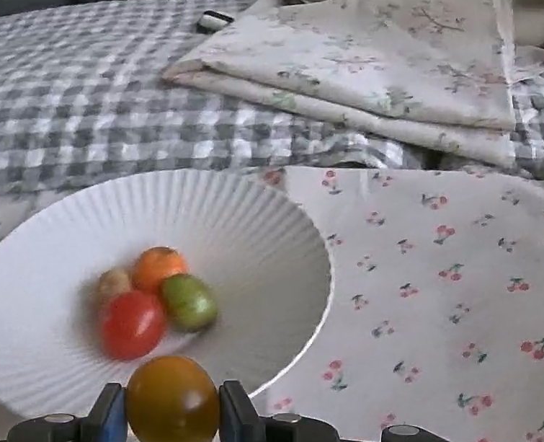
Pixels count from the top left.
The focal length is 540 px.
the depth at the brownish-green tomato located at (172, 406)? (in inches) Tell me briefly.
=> The brownish-green tomato located at (172, 406) sits about 4.9 inches away.
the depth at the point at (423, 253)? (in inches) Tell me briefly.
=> The point at (423, 253) sits about 13.4 inches away.
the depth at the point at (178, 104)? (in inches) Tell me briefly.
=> The point at (178, 104) sits about 17.9 inches away.
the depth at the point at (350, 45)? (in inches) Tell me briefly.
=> The point at (350, 45) sits about 20.6 inches away.
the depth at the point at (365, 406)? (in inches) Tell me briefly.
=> The point at (365, 406) sits about 10.2 inches away.
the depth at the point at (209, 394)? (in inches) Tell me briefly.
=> The point at (209, 394) sits about 5.1 inches away.
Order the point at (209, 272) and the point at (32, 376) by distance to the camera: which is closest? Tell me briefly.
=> The point at (32, 376) is closer to the camera.
